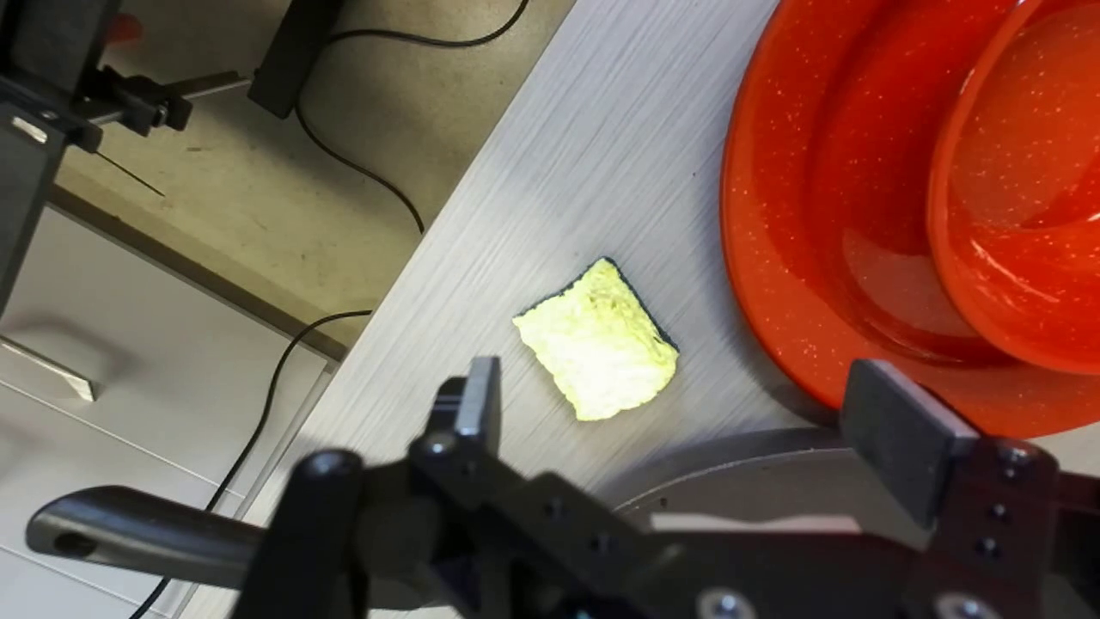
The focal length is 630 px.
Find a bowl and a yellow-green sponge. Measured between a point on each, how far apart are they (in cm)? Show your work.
Bowl: at (1031, 172), depth ≈ 25.8 cm
Yellow-green sponge: at (601, 344), depth ≈ 28.0 cm
Gap across the image ≈ 18.9 cm
Depth gap = 28.0 - 25.8 = 2.2 cm
Total distance = √(gap across the image² + depth gap²) = √(18.9² + 2.2²) = 19.0 cm
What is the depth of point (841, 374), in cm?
28.1
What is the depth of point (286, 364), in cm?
118.6
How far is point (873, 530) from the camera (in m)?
0.340
